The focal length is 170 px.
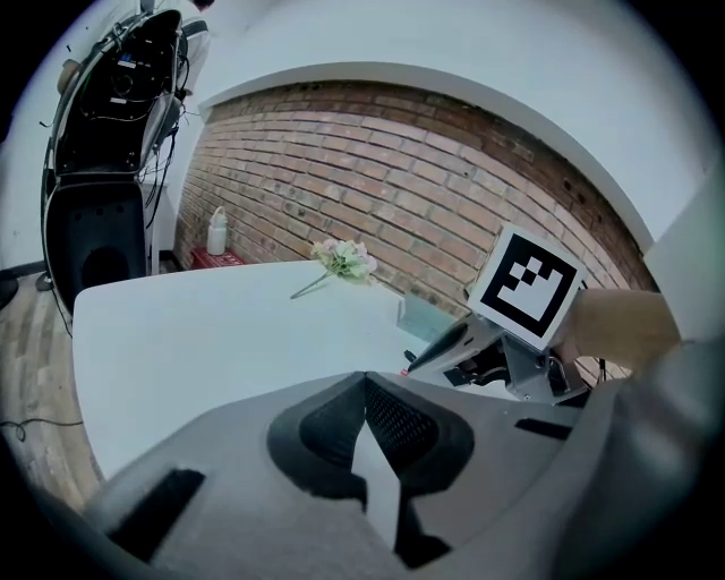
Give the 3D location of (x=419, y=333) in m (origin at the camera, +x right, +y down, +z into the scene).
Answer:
(0.111, 0.086, 0.316)

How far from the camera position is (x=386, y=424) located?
80 millimetres

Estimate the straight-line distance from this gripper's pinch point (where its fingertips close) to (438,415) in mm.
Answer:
58

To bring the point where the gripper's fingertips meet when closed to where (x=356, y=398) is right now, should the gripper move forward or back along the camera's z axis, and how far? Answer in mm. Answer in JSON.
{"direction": "back", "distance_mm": 19}

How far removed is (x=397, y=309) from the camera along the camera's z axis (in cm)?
40.9

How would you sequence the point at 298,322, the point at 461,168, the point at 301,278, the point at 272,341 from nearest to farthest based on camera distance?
the point at 272,341
the point at 298,322
the point at 301,278
the point at 461,168

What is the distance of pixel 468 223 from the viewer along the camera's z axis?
448mm

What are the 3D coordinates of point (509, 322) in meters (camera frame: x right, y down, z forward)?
(0.097, 0.022, 0.092)

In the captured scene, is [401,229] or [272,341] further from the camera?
[401,229]

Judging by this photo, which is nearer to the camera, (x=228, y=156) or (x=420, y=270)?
(x=420, y=270)

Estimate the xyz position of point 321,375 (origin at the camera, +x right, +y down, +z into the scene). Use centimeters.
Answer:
(-3.9, 8.3, 15.1)

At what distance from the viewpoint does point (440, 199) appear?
46.1cm

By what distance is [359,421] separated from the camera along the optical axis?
9.5 cm

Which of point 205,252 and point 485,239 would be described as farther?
point 205,252

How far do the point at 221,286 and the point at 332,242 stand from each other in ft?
1.000

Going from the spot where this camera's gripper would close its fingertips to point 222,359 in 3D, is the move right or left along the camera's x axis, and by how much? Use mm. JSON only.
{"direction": "left", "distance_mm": 124}

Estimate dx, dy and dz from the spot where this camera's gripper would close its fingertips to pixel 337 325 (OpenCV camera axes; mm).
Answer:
(-44, -1, 130)

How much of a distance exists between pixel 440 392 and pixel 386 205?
54.4 centimetres

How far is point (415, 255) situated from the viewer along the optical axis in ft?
1.684

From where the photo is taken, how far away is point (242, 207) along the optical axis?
703 millimetres

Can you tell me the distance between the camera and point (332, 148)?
52.8 centimetres

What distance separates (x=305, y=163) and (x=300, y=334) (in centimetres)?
68.9

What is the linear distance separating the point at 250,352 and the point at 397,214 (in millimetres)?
521

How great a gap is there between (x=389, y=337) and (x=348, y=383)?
194mm

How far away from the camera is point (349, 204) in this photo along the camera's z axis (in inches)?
21.59

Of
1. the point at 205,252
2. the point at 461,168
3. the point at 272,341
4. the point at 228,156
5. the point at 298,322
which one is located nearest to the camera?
the point at 272,341

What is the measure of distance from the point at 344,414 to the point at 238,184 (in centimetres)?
108.2
